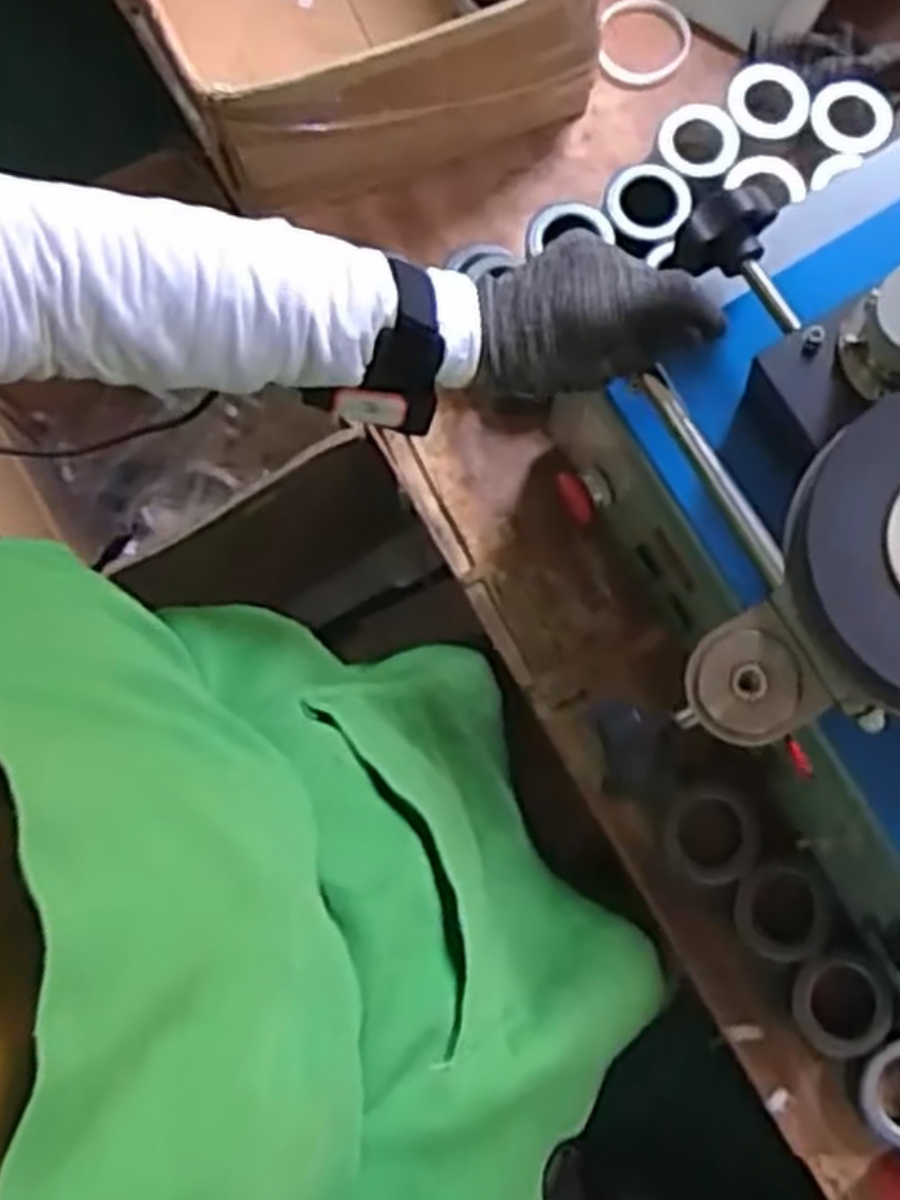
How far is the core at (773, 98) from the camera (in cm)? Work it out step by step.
Opposite edges: (725, 103), (810, 103)
Actual size: about 7.4 cm
Size in pixels = 810 - 725 = 85 px
Focal length: about 1090 px
Distance = focal length * actual size / size in pixels = 1090 * 7.4 / 85 = 94.9 cm
